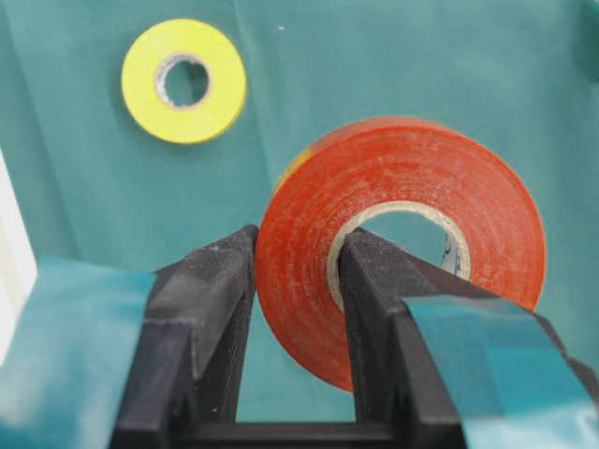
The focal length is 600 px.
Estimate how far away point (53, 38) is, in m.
0.383
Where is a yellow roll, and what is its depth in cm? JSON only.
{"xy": [175, 41], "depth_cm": 36.7}
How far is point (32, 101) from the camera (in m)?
0.385
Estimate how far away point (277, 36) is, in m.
0.384
